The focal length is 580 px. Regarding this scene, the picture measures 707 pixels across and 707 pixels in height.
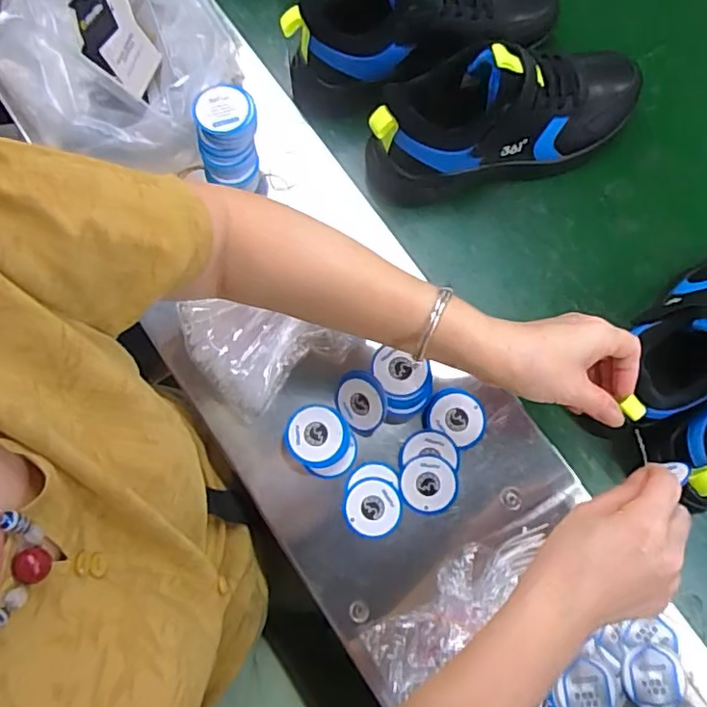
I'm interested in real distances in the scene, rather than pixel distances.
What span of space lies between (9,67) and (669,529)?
60.7 centimetres

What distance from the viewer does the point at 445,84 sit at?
0.53m

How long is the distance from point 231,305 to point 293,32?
0.815 feet

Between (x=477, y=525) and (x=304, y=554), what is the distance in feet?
0.48

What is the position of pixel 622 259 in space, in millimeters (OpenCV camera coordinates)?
(264, -92, 569)

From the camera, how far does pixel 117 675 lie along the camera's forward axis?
0.30 m

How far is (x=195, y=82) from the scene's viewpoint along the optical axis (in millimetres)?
514

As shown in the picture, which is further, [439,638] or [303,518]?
[303,518]

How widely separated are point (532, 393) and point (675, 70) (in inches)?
17.58

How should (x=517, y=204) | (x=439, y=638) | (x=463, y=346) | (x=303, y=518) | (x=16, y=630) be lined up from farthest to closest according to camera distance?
(x=517, y=204) > (x=303, y=518) > (x=439, y=638) > (x=463, y=346) > (x=16, y=630)

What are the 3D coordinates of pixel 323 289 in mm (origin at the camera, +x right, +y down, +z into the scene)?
(-22, -45, 413)

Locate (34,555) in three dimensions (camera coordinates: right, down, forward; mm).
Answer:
(-145, 92, 265)

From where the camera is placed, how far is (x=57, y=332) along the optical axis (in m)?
0.28

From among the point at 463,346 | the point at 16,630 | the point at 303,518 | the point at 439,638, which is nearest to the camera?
the point at 16,630

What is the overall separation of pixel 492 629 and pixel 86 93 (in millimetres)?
518

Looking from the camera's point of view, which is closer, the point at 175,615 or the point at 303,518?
the point at 175,615

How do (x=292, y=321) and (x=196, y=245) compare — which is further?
(x=292, y=321)

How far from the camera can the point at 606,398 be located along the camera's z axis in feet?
1.37

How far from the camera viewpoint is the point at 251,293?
16.66 inches

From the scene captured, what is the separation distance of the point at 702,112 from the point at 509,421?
15.72 inches

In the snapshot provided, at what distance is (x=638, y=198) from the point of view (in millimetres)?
584

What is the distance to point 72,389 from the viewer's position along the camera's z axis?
11.55 inches

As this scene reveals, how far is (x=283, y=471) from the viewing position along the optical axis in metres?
0.51
